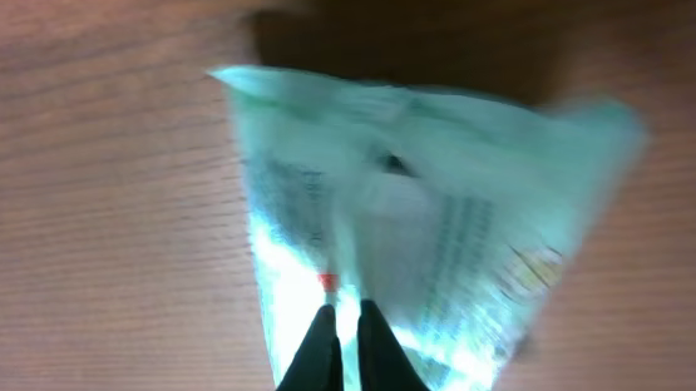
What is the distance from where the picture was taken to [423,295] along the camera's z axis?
126 millimetres

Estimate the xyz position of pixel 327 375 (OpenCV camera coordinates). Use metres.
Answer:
(-0.003, 0.028, 0.064)

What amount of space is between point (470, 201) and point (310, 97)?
0.167 ft

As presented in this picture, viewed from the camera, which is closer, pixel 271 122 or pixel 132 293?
pixel 271 122

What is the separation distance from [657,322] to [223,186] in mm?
143

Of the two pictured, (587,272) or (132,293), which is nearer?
(587,272)

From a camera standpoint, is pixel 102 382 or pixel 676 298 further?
pixel 102 382

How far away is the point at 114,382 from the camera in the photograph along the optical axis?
0.563 feet

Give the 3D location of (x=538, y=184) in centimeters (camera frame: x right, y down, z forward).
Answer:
(5.1, -0.3, 10.9)

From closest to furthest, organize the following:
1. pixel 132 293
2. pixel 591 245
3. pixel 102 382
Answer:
pixel 591 245
pixel 132 293
pixel 102 382

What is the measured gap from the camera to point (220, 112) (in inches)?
4.33

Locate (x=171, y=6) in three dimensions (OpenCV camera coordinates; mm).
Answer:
(-44, -47, 98)

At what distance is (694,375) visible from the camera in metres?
0.141

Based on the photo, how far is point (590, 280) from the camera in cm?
12.6

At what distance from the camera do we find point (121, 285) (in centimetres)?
14.4

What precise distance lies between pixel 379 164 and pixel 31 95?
0.101m

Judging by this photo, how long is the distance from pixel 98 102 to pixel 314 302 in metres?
0.087

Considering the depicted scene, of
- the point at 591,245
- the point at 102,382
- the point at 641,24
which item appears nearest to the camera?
the point at 641,24

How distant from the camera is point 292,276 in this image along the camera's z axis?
0.423 feet

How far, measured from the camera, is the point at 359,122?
102mm

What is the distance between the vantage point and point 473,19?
94mm

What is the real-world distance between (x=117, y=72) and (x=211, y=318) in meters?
0.089

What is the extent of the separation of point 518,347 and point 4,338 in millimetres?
202
